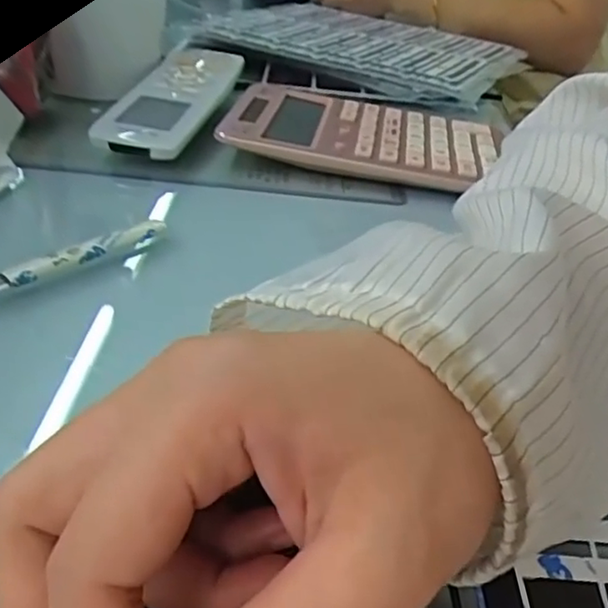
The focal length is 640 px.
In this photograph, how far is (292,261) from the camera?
0.408 meters

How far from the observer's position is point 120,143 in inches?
14.07

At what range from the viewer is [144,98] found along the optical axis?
1.298ft

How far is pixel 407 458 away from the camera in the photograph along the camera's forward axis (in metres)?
0.124

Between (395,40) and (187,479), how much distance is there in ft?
1.800

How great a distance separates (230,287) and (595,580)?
0.968ft

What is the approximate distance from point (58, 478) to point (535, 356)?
0.106m

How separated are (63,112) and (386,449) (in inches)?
15.16

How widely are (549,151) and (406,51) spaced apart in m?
0.336

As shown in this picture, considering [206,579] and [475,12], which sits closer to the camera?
[206,579]

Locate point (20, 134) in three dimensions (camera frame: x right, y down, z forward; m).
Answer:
(-0.172, -0.102, 0.389)

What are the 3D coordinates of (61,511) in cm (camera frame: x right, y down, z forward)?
(-5.1, 4.4, 13.5)

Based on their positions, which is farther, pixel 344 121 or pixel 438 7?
pixel 438 7

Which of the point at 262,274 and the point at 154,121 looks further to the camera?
the point at 262,274

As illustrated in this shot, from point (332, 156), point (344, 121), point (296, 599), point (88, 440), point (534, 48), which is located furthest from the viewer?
point (534, 48)

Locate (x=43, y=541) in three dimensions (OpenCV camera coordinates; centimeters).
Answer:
(-5.4, 4.9, 13.4)

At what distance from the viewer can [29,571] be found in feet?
0.431

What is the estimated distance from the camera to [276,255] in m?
0.403

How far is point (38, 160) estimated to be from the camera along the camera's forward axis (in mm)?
395

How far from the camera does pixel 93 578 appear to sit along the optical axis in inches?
4.49

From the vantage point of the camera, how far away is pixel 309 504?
128 millimetres

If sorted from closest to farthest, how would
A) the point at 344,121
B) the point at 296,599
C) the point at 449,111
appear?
the point at 296,599
the point at 344,121
the point at 449,111
